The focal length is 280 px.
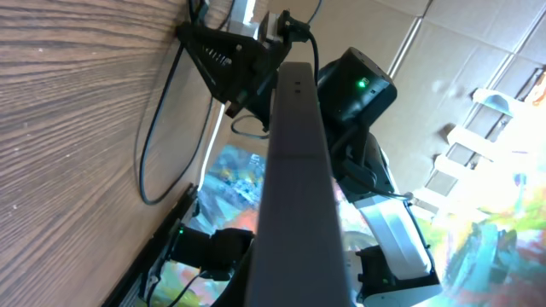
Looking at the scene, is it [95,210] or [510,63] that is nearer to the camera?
[95,210]

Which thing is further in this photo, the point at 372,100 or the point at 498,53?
the point at 498,53

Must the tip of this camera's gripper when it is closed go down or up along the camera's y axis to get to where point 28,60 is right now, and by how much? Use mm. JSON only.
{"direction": "up", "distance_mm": 81}

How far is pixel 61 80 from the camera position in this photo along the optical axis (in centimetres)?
16.3

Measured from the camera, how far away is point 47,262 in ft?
0.685

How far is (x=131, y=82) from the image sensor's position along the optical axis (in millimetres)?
239

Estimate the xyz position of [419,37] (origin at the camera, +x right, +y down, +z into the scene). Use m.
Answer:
(0.439, -0.350, 0.829)

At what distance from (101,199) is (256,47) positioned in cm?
21.3

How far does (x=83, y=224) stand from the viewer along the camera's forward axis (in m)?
0.240

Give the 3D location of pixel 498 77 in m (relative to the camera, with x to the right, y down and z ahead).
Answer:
(0.698, -0.239, 0.851)

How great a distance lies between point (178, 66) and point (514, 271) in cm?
149.8

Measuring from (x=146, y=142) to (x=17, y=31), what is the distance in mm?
187

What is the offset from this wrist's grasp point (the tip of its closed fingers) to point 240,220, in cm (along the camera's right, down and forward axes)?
(-13.8, 24.3, 106.1)

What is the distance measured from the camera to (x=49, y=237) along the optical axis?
7.92 inches

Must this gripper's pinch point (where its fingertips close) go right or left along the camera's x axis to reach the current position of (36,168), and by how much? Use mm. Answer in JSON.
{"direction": "left", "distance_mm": 144}

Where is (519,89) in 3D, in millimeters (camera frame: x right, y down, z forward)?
(768, -203, 858)

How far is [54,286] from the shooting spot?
22.8 cm

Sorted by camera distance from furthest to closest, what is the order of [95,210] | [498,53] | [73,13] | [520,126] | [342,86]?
[520,126]
[498,53]
[342,86]
[95,210]
[73,13]

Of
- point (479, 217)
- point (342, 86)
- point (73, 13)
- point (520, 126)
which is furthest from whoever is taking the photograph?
point (479, 217)

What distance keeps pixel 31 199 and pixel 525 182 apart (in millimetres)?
1325

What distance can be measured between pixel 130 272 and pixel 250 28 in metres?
0.435

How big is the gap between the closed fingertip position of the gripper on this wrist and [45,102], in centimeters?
15.8

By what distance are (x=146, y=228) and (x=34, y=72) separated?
1.046 ft

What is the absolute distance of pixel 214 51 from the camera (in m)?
0.303

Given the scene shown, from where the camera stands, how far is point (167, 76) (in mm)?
308

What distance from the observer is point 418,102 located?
90.8 centimetres

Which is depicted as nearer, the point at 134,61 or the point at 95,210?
the point at 134,61
